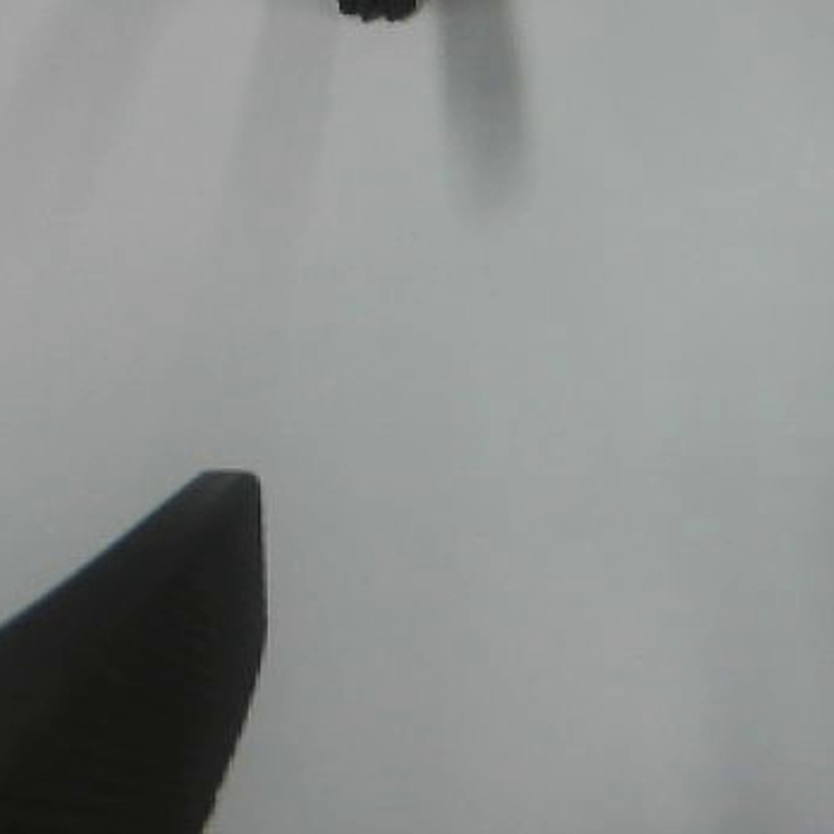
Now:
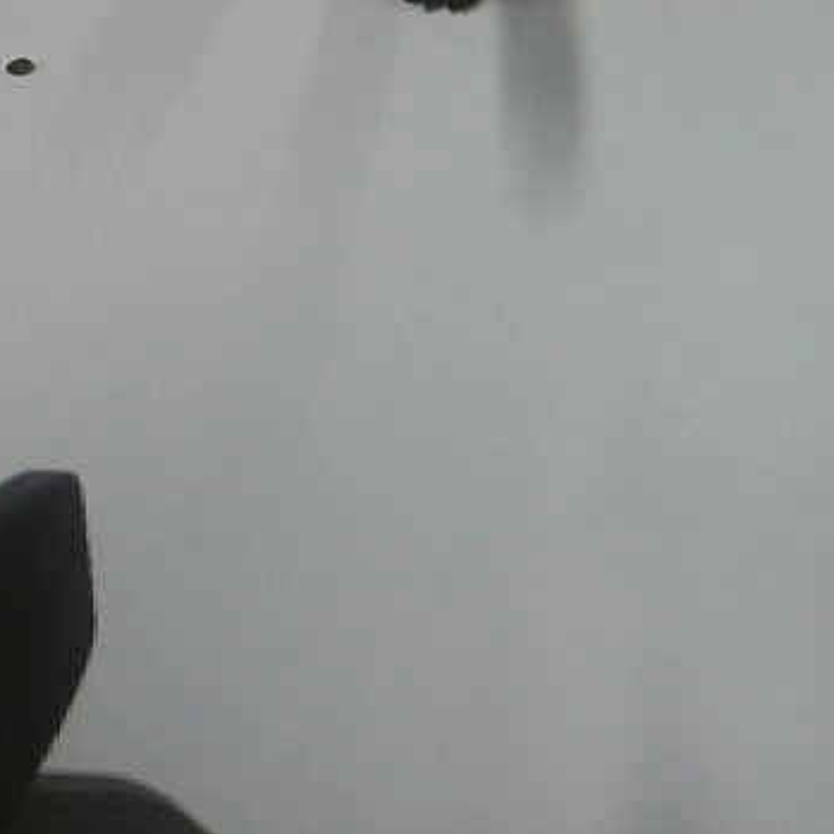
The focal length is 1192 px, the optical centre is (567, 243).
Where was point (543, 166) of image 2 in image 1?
[488, 170]
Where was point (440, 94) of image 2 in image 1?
[382, 104]
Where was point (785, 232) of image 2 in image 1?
[731, 222]
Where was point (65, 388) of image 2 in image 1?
[14, 423]
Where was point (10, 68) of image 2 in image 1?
out of view
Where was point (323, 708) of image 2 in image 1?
[291, 728]
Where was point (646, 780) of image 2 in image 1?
[618, 776]
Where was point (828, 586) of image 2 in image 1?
[789, 571]
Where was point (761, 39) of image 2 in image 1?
[698, 31]
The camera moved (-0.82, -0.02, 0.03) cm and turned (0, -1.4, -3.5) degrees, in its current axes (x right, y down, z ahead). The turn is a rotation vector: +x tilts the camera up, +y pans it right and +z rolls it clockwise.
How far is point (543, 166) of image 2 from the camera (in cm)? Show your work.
Same point in image 1: (488, 170)
Lens distortion: small
Corrected for the turn = (488, 170) rotated by (0, 1.4, 3.5) degrees = (522, 166)
Parallax in x = 522 - 543 = -21 px
Pixels from centre = 522 - 567 = -45 px
Depth = (focal length * move right - pixels from centre * move ahead) / parallax = (1192 * (-0.82) - (-45) * 0.03) / (-21) = (-977.44 - (-1.35)) / (-21) = -976.09 / (-21) = 46.5 cm
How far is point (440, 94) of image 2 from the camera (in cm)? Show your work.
Same point in image 1: (382, 104)
Lens distortion: small
Corrected for the turn = (382, 104) rotated by (0, 1.4, 3.5) degrees = (420, 94)
Parallax in x = 420 - 440 = -20 px
Pixels from centre = 420 - 567 = -147 px
Depth = (focal length * move right - pixels from centre * move ahead) / parallax = (1192 * (-0.82) - (-147) * 0.03) / (-20) = (-977.44 - (-4.41)) / (-20) = -973.03 / (-20) = 48.7 cm
